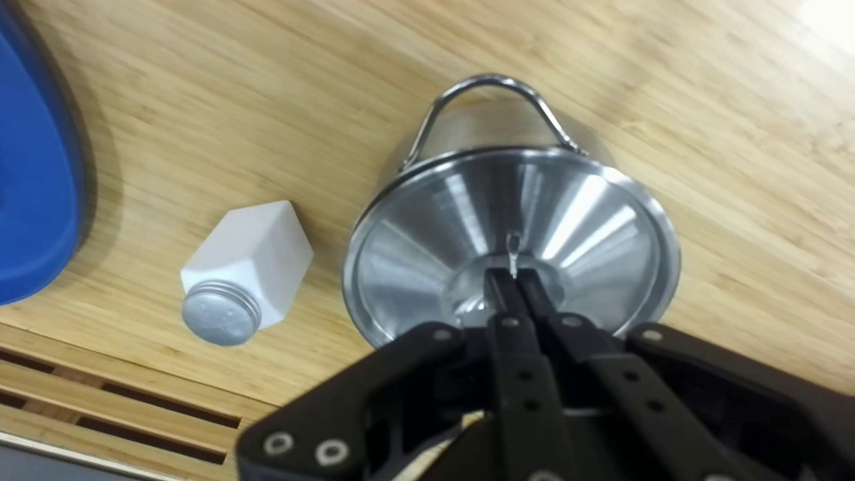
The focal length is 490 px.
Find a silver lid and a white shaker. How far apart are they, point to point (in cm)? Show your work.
Silver lid: pixel (221, 312), depth ≈ 19.7 cm
White shaker: pixel (244, 269), depth ≈ 20.0 cm
Gap in the image plane ≈ 1.9 cm
Depth gap = 20.0 − 19.7 = 0.3 cm
Distance = √(gap in the image plane² + depth gap²) = √(1.9² + 0.3²) = 1.9 cm
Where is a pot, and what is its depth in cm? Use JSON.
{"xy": [503, 196], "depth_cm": 16.0}
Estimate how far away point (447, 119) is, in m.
0.195
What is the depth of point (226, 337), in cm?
20.6
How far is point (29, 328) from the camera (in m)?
0.329
